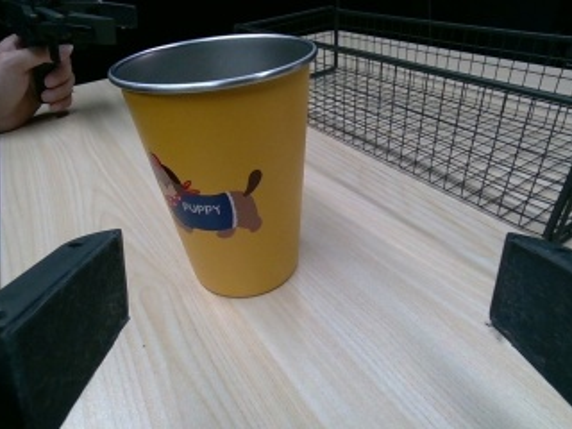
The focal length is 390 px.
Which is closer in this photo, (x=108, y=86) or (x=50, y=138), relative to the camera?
(x=50, y=138)

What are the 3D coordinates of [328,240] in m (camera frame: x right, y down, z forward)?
(0.025, 0.015, 0.232)

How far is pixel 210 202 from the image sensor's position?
0.158 meters

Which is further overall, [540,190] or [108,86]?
[108,86]

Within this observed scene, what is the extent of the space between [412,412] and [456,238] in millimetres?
112

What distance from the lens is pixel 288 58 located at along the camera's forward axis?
0.183m

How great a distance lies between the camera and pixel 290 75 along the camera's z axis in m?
0.139

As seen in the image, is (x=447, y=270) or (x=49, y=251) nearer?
(x=447, y=270)

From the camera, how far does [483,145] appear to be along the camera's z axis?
0.316 metres

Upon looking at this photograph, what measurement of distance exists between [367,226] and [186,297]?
4.55 inches

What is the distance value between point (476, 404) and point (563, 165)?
216 mm

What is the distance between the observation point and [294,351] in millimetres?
170

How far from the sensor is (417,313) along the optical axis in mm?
183

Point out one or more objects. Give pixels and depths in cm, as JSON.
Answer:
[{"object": "cup", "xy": [217, 161], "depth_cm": 14.6}]

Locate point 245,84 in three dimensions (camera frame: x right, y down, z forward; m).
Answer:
(-0.013, -0.043, 0.127)

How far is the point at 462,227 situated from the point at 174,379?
0.179m

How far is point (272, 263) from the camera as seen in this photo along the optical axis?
189mm

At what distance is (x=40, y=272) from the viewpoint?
0.066 m
